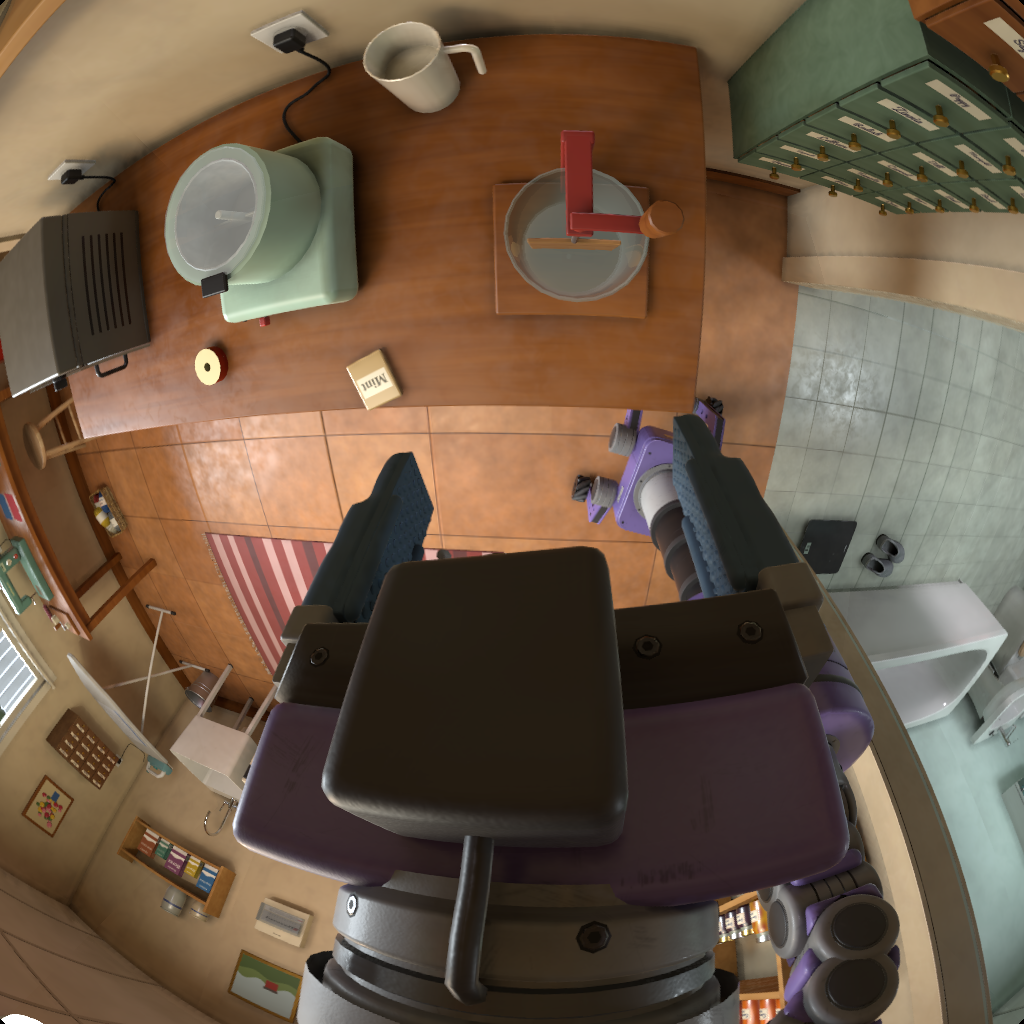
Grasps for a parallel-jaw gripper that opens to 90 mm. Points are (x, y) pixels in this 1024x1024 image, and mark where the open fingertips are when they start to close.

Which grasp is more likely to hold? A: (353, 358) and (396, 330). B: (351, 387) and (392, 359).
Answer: B

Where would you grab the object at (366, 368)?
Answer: [[357, 397], [395, 365]]

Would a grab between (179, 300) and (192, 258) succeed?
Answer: No

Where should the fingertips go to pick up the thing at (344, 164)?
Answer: [[201, 295], [218, 251]]

